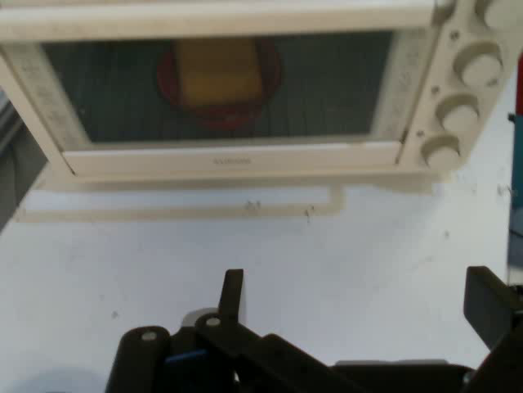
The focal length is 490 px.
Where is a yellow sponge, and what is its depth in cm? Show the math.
Position in the image: (218, 69)
Edges: (178, 74), (258, 66)
Size in the image = √((258 − 178)² + (74 − 66)²) = 80 px
Actual size ≈ 8.1 cm
Depth = focal length × actual size / size in the image = 490 × 8.1 / 80 = 49.6 cm
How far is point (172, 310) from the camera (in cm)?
55.2
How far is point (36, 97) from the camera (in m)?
0.505
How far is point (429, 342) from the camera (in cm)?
52.3
